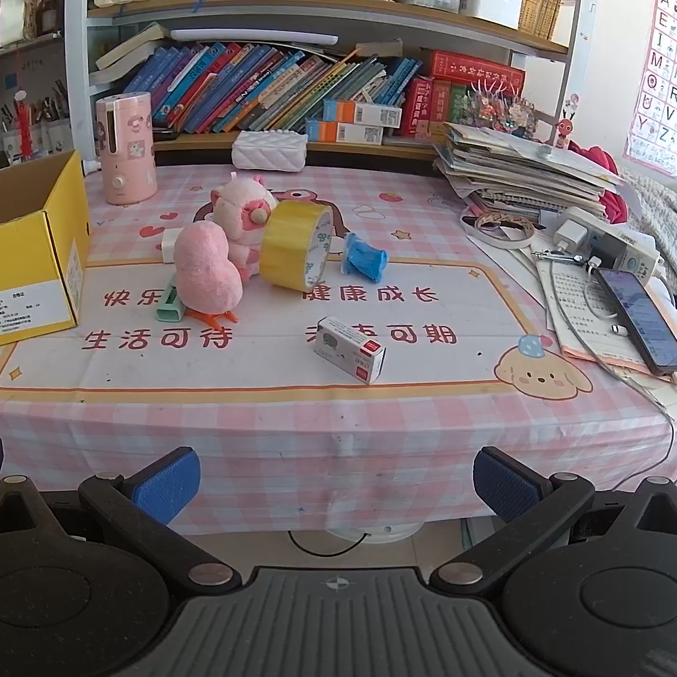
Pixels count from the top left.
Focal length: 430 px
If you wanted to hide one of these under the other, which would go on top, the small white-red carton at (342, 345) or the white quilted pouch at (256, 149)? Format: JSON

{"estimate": "the white quilted pouch"}

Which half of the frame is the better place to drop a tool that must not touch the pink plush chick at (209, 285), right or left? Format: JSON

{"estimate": "right"}

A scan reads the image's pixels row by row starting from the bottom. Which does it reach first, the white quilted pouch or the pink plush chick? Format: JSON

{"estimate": "the pink plush chick"}

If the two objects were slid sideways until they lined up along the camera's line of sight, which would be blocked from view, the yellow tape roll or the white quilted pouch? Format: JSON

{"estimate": "the white quilted pouch"}

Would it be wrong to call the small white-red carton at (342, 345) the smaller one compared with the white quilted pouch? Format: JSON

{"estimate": "no"}

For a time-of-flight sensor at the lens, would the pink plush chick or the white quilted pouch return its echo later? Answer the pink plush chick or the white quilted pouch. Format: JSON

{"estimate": "the white quilted pouch"}

